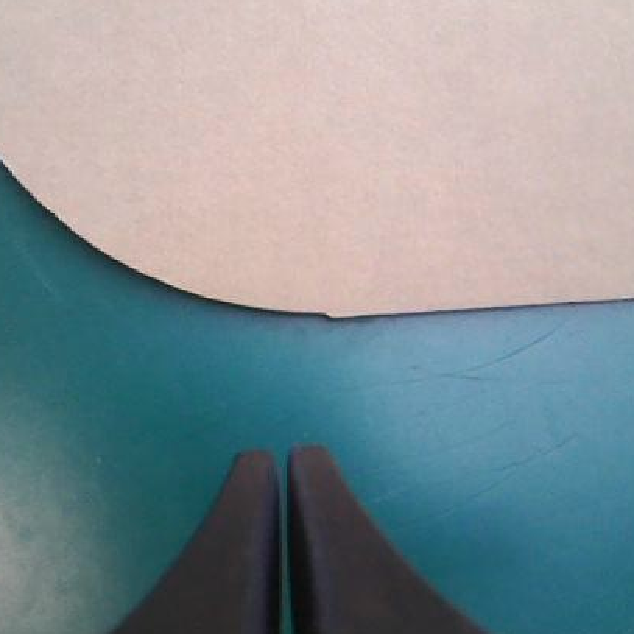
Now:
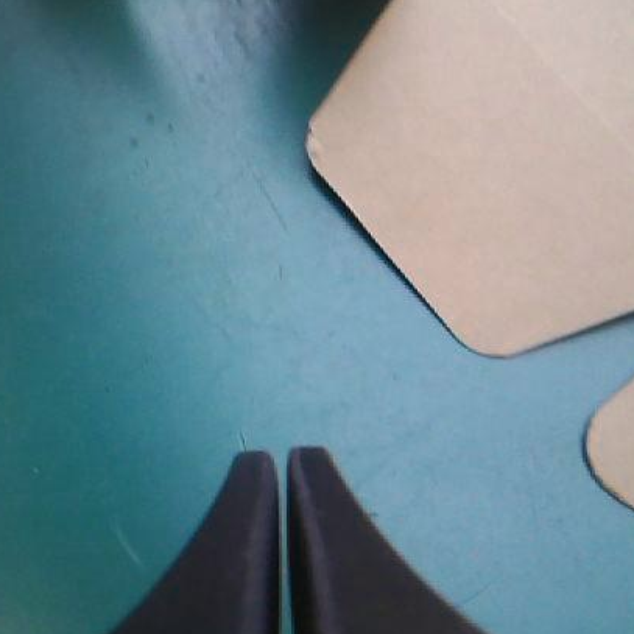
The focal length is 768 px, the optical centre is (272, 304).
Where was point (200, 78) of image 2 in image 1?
out of view
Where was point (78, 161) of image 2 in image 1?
out of view
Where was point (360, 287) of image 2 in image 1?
out of view
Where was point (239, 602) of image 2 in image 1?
on the gripper
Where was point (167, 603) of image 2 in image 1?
on the gripper
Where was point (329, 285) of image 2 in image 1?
out of view
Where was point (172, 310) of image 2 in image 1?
out of view
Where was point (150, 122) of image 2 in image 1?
out of view
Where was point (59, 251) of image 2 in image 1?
out of view
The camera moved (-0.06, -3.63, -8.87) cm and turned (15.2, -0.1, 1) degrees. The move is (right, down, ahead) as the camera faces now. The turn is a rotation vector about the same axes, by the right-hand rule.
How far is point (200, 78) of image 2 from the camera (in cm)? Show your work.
Match in image 1: out of view, so can't triangulate
Depth ≈ 33.0 cm
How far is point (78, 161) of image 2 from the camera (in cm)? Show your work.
Match in image 1: out of view, so can't triangulate
Depth ≈ 32.1 cm
